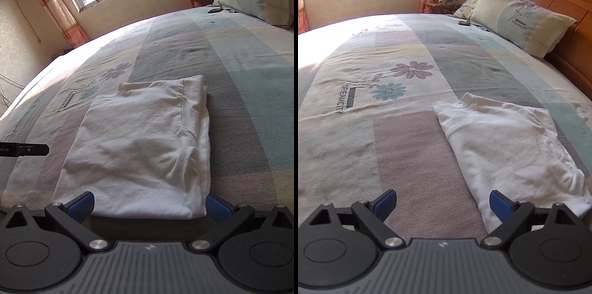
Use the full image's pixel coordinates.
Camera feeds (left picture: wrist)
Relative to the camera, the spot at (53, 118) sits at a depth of 460 millimetres.
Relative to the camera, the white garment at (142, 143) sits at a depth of 236 millimetres.
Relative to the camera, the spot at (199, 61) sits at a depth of 373 millimetres.
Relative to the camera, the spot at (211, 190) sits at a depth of 183 millimetres.
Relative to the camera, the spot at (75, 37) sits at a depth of 2107 millimetres.
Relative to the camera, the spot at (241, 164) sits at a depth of 186 millimetres.
